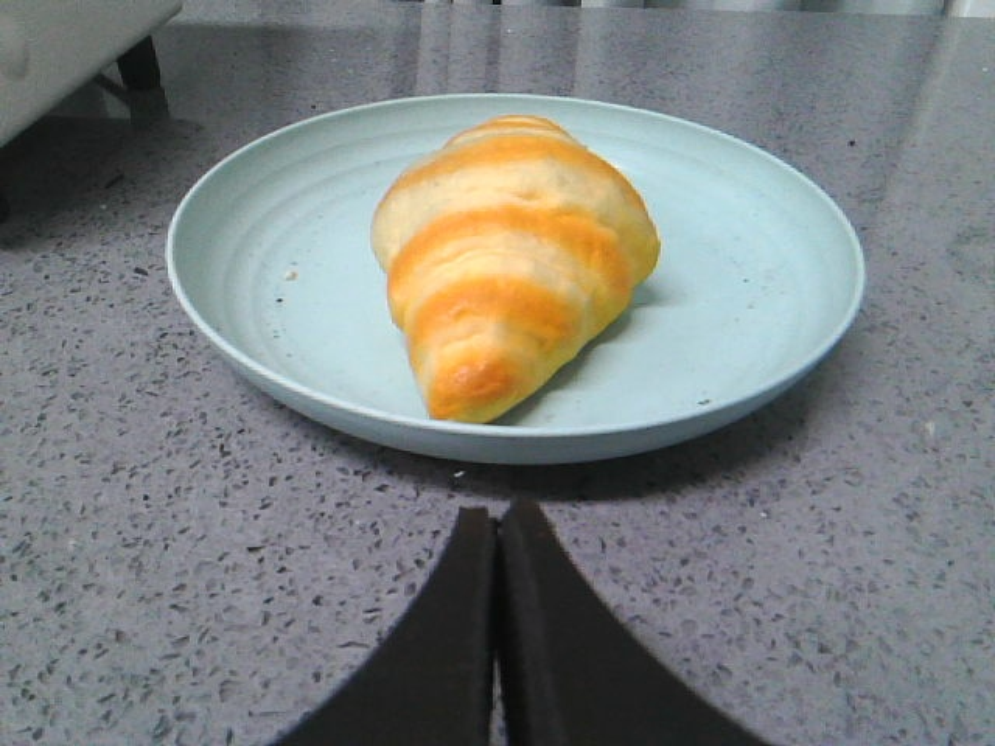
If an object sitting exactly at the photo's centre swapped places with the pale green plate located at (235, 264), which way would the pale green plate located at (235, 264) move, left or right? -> right
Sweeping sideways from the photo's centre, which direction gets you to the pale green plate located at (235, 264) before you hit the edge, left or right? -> left
